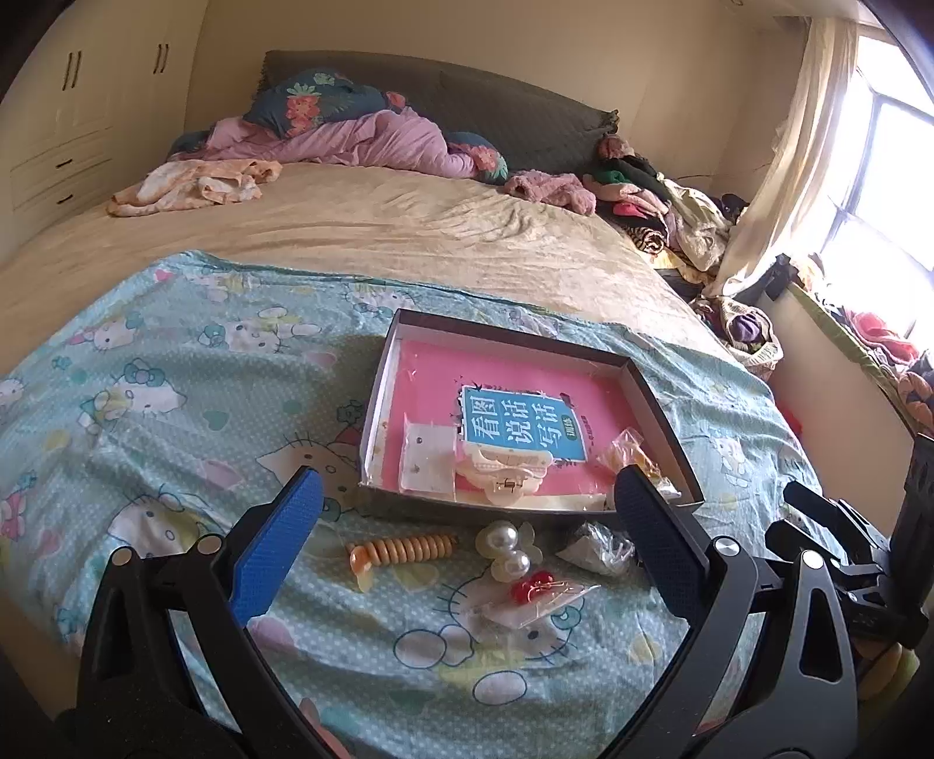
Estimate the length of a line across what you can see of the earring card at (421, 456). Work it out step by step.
True size ≈ 4.2 cm
Endpoints: (400, 454), (454, 460)
Size in the image = √((454 − 400)² + (460 − 454)²) = 54 px
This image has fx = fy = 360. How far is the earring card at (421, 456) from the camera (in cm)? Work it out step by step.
Depth = focal length × true size ÷ size in the image = 360 × 4.2 ÷ 54 = 28.0 cm
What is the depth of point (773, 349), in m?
1.203
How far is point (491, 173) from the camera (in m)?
1.385
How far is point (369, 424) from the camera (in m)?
0.258
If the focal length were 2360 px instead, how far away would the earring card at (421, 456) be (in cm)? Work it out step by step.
Depth = focal length × true size ÷ size in the image = 2360 × 4.2 ÷ 54 = 183.6 cm
